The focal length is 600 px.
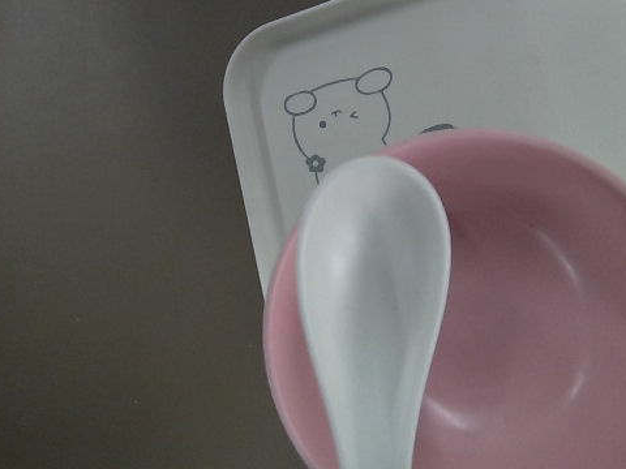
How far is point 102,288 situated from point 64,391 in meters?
0.08

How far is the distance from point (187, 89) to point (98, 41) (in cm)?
7.1

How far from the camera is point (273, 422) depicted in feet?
1.12

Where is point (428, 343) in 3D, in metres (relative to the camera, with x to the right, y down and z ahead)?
(0.031, 0.029, 0.163)

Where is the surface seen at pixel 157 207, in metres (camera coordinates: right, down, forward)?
(-0.093, -0.016, 0.359)

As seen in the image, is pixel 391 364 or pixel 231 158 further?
pixel 231 158

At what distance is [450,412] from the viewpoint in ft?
0.82

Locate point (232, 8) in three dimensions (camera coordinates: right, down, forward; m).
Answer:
(-0.044, -0.125, 0.331)

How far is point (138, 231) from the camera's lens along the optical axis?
36.5 cm

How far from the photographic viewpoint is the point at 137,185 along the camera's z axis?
363 mm

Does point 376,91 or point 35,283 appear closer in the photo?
point 376,91

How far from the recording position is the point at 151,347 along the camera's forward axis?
0.37 meters

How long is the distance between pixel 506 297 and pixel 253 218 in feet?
0.48

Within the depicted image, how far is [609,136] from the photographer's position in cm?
26.4

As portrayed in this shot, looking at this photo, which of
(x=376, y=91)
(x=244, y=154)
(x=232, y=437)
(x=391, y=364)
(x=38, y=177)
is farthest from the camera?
(x=38, y=177)

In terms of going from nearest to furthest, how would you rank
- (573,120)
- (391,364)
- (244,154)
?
(391,364), (573,120), (244,154)

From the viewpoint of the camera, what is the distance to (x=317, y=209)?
19.4 centimetres

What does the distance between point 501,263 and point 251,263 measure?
146mm

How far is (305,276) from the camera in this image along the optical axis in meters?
0.18

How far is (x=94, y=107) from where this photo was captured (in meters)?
0.37

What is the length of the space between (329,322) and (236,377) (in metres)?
0.19

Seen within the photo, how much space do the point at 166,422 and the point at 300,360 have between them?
0.19m

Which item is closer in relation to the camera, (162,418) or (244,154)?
(244,154)
